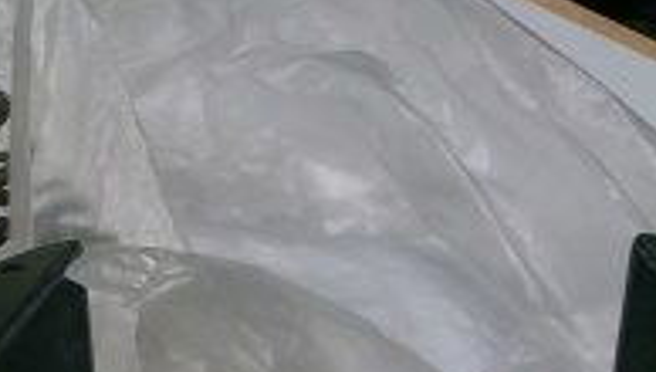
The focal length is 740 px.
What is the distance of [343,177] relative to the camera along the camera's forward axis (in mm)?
288

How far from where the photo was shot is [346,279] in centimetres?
25.5

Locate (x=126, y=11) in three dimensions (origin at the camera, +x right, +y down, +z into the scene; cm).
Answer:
(-7.4, -6.3, 26.9)

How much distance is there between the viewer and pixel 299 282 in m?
0.250

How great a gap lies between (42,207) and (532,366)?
15.9cm

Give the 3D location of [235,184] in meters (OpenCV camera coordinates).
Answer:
(-0.036, 0.000, 0.280)

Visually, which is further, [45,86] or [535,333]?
[535,333]

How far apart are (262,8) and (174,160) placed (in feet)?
0.215

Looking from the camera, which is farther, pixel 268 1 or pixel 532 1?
pixel 532 1

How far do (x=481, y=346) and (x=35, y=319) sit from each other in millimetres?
184

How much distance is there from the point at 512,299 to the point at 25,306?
0.672 feet

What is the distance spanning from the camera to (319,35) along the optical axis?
277 mm

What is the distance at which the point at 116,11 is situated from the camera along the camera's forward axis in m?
0.268

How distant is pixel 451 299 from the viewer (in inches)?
9.94

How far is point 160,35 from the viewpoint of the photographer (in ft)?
0.893

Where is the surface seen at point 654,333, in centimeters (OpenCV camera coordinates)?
(4.1, 1.8, 9.2)

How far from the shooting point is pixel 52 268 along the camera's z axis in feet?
0.289

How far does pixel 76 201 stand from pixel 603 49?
35.1cm

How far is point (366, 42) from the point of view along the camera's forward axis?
272mm

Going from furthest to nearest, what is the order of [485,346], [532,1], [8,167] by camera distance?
[532,1] > [485,346] > [8,167]

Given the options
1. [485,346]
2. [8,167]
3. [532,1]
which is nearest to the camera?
[8,167]

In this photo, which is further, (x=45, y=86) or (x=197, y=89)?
(x=197, y=89)
